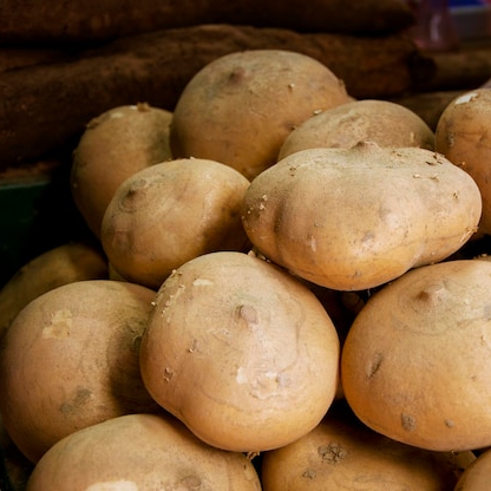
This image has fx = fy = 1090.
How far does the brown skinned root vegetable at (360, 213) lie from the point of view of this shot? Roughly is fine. Depth: 54 cm.
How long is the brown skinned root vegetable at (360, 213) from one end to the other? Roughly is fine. Around 12 cm long.
